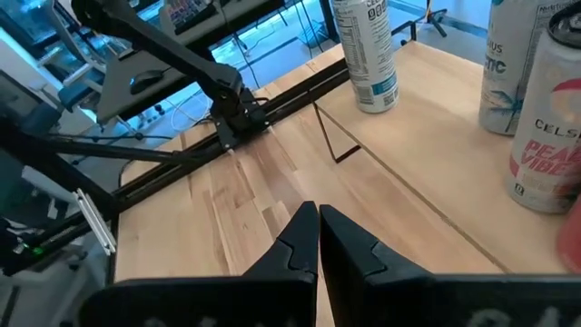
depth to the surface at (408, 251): 415mm
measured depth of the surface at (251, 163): 658mm
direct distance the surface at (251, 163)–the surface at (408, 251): 377mm
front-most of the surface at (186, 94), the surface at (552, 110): the surface at (552, 110)
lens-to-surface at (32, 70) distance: 2581mm
